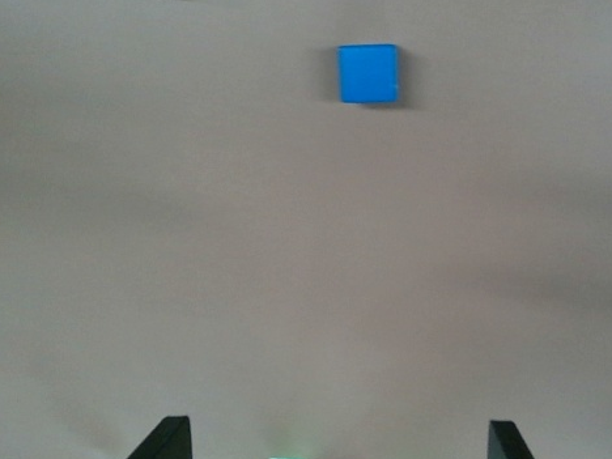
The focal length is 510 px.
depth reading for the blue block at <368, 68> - 45 cm
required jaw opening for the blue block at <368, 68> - 5 cm
